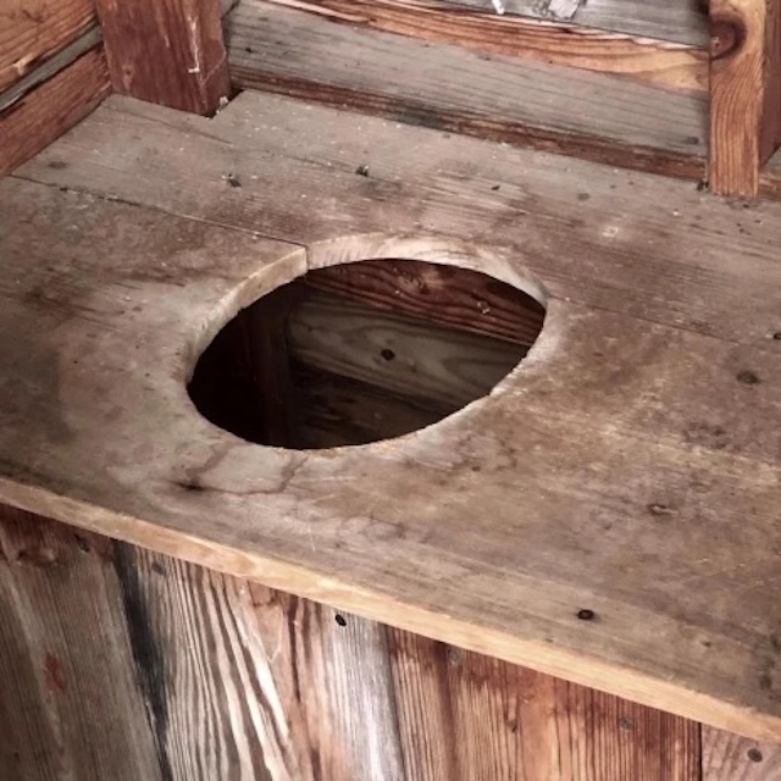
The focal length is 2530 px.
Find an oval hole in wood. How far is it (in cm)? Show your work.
Pixel: (364, 352)
Opposite edges: (188, 391), (544, 310)
Span in the image = √((544 − 188)² + (391 − 310)²) = 365 px
True span ≈ 29.0 cm
Depth = focal length × true span / span in the image = 2530 × 29.0 / 365 = 201.0 cm
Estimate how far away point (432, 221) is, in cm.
175.2
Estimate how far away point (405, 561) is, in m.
1.508
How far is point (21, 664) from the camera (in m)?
1.732
